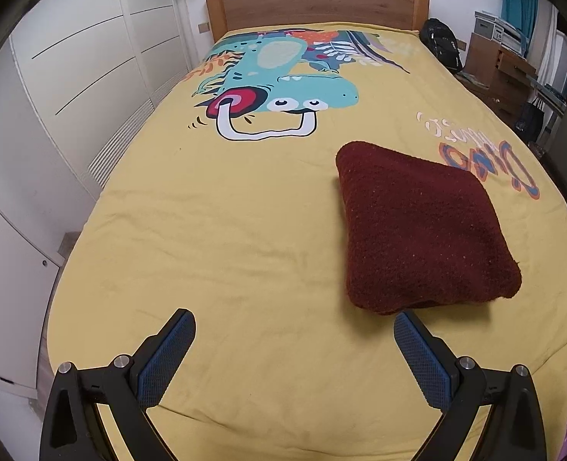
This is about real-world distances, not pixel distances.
straight-line distance the point at x=455, y=162 to the point at x=158, y=176: 65 cm.
far object the point at x=213, y=65 vs the point at x=158, y=176: The point at x=213, y=65.
real distance the point at x=329, y=315 to the point at x=164, y=203: 35 cm.
camera range to the point at x=164, y=203: 41 cm.
viewer distance to the point at x=437, y=224: 24 cm.
the point at x=329, y=315 depth from viewpoint: 27 cm.
the point at x=455, y=162 depth estimate: 40 cm.
